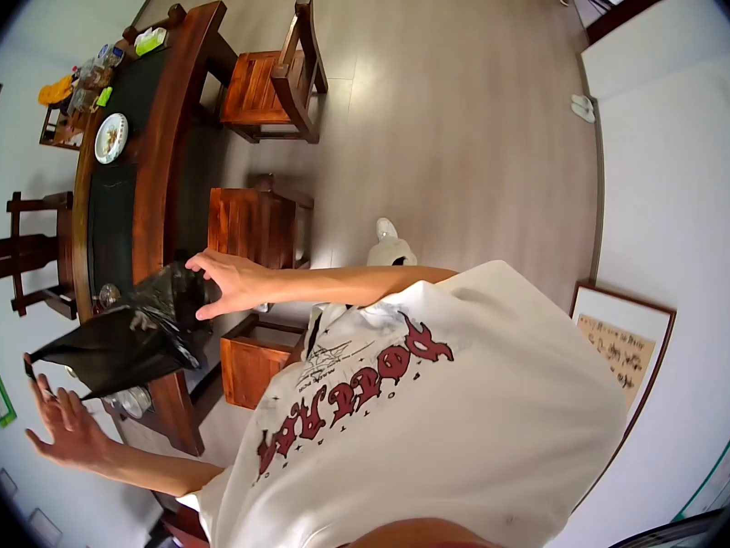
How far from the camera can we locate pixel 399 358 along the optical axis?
0.916 feet

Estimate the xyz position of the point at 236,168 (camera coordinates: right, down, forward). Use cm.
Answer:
(-77.8, -62.7, 148.7)

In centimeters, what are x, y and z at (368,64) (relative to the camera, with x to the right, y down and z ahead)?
(1.1, -133.6, 143.9)

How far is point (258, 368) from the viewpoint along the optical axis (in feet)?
4.201

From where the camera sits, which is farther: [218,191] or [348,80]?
[348,80]

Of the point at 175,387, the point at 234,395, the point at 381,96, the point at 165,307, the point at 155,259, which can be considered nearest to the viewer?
the point at 165,307

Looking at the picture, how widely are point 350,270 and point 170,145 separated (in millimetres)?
960

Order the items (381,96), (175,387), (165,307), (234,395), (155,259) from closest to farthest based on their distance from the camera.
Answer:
(165,307) < (155,259) < (175,387) < (234,395) < (381,96)

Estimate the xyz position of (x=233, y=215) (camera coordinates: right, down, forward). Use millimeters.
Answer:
(-588, -256, 1143)

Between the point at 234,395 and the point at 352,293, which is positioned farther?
the point at 234,395

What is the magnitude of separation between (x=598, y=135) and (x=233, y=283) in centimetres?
271.0

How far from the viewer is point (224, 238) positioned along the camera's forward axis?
1163 mm

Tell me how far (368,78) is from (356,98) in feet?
0.564

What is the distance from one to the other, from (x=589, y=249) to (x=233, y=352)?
7.935 feet

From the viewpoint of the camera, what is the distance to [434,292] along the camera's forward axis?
31.0 centimetres

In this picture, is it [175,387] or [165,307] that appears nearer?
[165,307]

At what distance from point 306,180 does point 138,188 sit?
944 millimetres

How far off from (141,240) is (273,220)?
1.912 ft

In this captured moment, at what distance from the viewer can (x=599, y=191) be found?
1.549m

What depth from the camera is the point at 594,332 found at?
1.400 metres

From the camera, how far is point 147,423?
3.694ft

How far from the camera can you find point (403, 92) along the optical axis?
146.3cm

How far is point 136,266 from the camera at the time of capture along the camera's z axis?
34.38 inches
